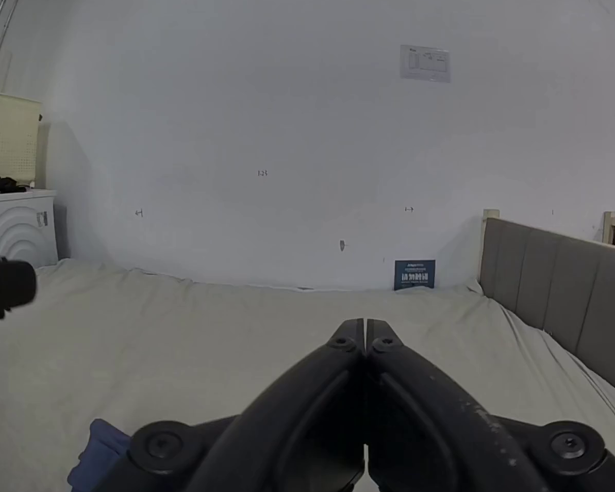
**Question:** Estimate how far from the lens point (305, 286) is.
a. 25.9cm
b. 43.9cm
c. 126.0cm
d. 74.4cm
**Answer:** c.

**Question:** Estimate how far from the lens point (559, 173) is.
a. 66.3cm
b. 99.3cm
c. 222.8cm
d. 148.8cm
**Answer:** b.

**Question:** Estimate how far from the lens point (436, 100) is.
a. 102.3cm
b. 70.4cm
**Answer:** a.

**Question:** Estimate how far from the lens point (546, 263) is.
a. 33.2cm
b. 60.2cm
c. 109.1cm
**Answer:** b.

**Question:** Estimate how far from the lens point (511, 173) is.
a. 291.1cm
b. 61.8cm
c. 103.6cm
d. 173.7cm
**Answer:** c.

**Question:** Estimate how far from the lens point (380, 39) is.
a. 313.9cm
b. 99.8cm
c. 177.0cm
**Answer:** b.

